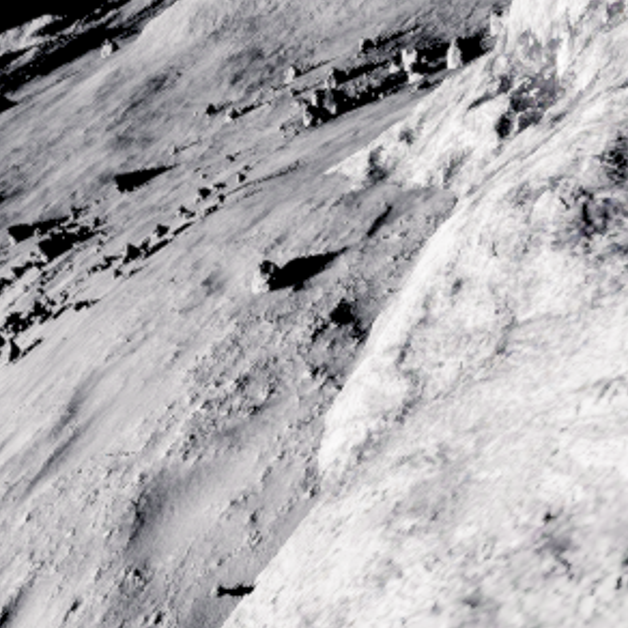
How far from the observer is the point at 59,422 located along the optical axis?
756 cm

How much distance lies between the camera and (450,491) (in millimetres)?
2480

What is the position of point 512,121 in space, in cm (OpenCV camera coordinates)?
(201, -189, 694)

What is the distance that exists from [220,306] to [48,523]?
323 cm

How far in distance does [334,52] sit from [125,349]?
5791cm

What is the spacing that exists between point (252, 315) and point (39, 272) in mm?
34699

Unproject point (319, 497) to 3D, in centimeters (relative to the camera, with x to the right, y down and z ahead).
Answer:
(4, 96, 350)

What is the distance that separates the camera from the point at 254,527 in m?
3.56

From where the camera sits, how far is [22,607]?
4.35 meters

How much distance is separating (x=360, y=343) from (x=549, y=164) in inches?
68.9

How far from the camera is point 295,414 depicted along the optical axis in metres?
4.49

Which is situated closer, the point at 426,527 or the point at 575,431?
the point at 575,431

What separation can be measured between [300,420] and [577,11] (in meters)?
4.98

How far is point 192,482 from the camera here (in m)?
4.39

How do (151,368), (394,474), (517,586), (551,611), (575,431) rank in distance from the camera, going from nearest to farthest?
(551,611)
(517,586)
(575,431)
(394,474)
(151,368)

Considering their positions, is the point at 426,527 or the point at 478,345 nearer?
the point at 426,527

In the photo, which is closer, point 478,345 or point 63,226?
point 478,345

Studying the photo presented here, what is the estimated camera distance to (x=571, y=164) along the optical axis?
13.1 feet

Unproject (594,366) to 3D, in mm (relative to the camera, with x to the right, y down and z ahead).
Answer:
(1083, 206, 2541)

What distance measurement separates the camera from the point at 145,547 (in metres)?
4.04

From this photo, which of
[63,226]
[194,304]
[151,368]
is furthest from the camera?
[63,226]

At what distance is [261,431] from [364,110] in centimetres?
2767

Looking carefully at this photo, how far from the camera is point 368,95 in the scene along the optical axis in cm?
3874
